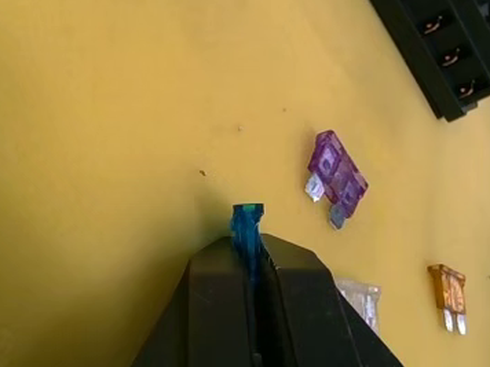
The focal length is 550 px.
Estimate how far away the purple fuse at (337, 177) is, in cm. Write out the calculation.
Real size ≈ 2.2 cm
Edges: (318, 133), (353, 212)
Size in pixels = √((353 − 318)² + (212 − 133)²) = 86 px
Distance from the camera = focal length × real size / size in pixels = 550 × 2.2 / 86 = 14.1 cm
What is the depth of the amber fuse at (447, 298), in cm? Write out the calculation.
Real size ≈ 2.0 cm
Edges: (446, 265), (449, 331)
Size in pixels = √((449 − 446)² + (331 − 265)²) = 66 px
Distance from the camera = focal length × real size / size in pixels = 550 × 2.0 / 66 = 16.7 cm
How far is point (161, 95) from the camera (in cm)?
10.0
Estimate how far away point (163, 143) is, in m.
0.10
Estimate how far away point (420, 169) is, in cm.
18.9
